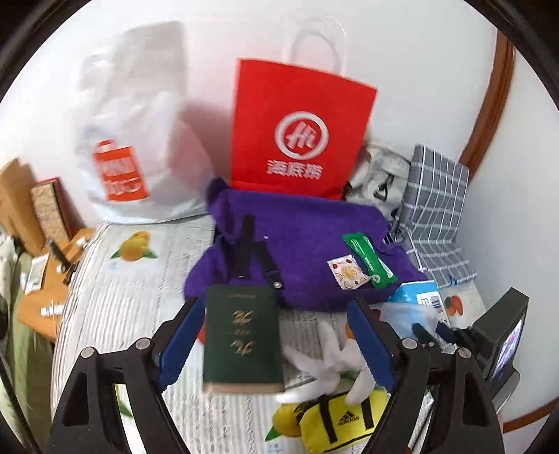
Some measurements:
> How far is the dark green booklet near (x=241, y=339) from where the picture was taken? I need it in inches.
~7.6 inches
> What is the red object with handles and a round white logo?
It is a red shopping bag.
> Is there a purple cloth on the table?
Yes, a purple cloth is lying on the table.
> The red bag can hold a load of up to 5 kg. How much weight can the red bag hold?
Up to 5 kg.
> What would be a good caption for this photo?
A robot gripper hovers over a table with a purple cloth, shopping bags and other assorted items.
